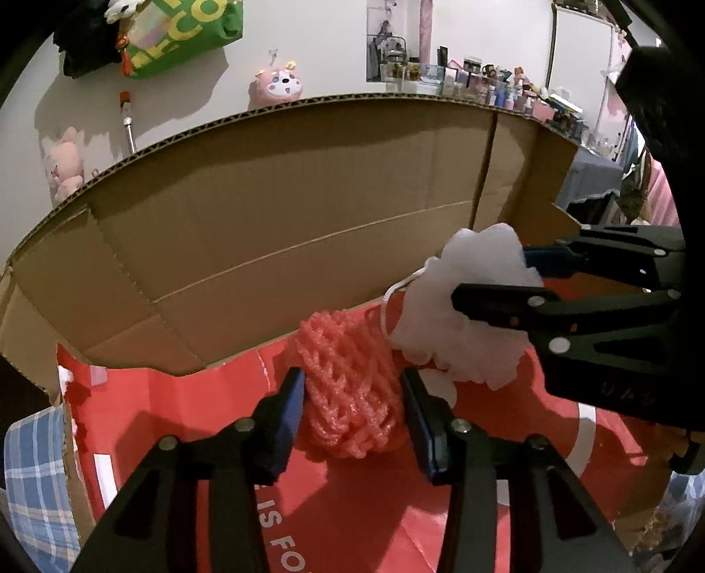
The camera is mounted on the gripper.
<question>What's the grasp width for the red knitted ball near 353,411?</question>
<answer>1.5 in</answer>
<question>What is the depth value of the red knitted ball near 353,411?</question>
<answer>3.8 in from the camera.</answer>
